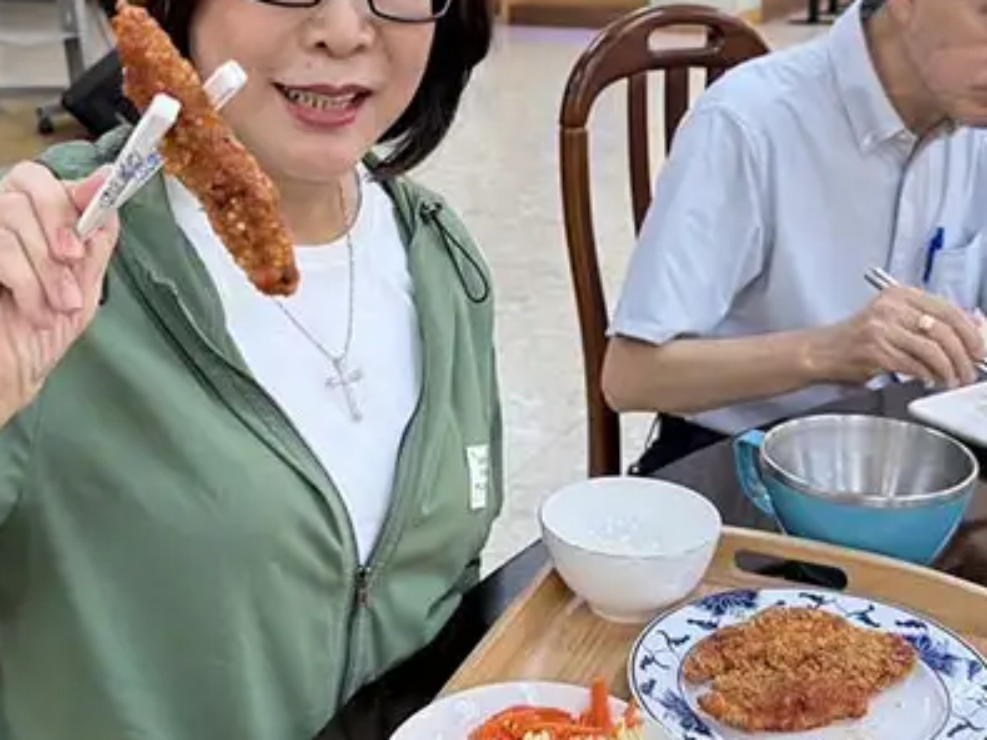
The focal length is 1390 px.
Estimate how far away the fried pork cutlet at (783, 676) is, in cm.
89.7
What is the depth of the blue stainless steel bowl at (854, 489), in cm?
121.5
